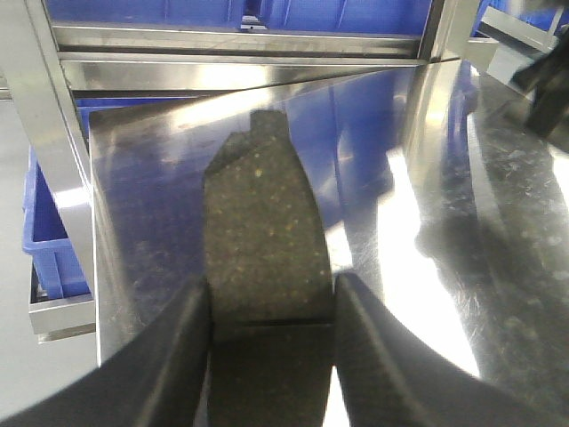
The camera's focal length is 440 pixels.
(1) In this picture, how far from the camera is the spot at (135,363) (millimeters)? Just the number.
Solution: 76
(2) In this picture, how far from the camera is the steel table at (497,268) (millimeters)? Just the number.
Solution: 394
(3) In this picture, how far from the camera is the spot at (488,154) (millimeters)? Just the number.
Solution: 538
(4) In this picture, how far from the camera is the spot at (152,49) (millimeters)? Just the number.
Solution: 612
